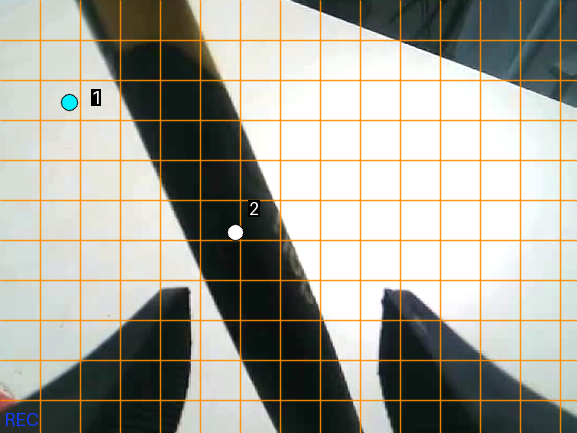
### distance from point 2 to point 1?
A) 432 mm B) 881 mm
A

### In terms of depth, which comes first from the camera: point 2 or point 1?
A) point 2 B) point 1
A

